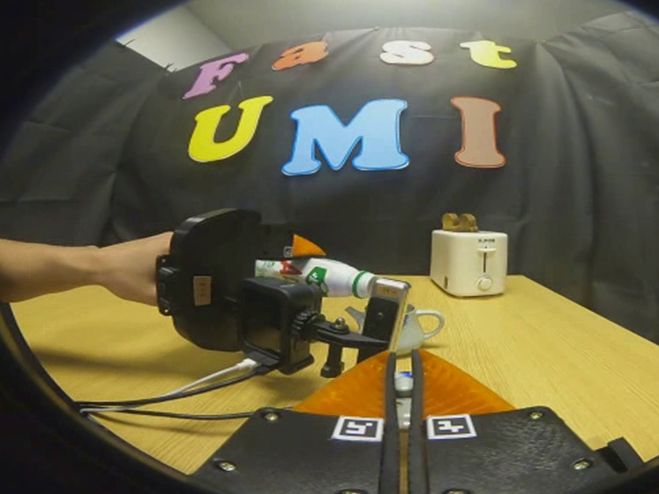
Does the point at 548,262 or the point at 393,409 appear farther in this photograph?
the point at 548,262

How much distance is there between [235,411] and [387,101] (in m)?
0.85

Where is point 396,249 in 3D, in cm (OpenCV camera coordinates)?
(18.4, 0.6, 72.5)

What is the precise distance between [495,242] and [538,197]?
33.7cm

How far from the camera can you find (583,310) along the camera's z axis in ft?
1.00

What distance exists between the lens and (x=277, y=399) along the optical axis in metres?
0.21

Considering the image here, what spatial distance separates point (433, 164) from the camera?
672 mm

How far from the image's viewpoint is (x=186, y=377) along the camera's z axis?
229mm

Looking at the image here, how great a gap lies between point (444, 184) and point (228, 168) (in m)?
0.65

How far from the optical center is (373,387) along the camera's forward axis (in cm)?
9.6

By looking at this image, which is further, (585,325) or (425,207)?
(425,207)

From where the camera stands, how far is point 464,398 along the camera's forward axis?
0.08 meters

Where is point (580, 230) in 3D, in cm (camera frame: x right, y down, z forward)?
(64.4, -6.8, 45.6)

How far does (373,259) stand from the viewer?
29.17 inches

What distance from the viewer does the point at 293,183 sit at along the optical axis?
2.429 ft

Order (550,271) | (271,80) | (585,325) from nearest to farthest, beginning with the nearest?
(585,325) → (550,271) → (271,80)

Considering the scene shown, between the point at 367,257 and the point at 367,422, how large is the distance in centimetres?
68.5

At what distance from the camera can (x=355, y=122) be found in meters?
0.69

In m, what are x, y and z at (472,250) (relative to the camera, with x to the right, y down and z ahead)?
(0.283, 0.006, 0.481)

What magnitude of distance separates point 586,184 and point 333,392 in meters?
0.80

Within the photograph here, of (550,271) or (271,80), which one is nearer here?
(550,271)

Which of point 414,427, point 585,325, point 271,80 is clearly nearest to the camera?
point 414,427
